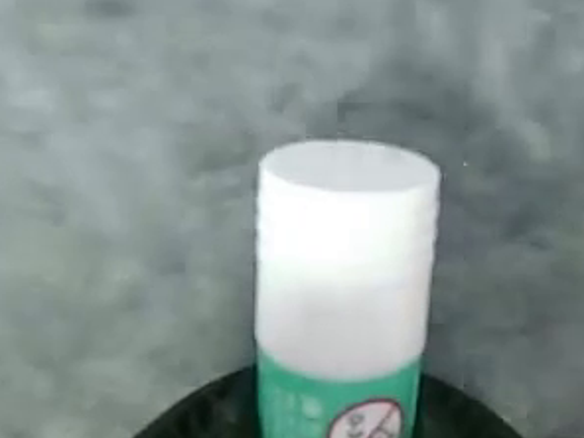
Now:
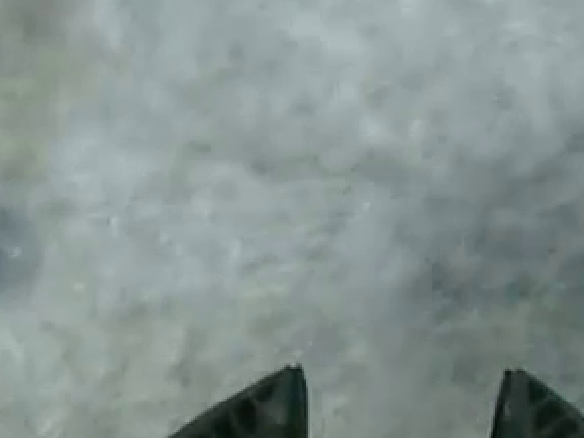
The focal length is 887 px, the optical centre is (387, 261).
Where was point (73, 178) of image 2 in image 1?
out of view
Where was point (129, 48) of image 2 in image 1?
out of view
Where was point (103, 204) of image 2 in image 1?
out of view
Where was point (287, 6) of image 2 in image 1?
out of view
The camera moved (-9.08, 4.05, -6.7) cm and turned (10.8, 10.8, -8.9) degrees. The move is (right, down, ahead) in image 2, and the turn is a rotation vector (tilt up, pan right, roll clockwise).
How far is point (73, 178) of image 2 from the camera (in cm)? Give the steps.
Same point in image 1: out of view, so can't triangulate
Estimated depth ≈ 16.3 cm
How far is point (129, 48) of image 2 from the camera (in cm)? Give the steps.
Same point in image 1: out of view, so can't triangulate
Estimated depth ≈ 16.1 cm
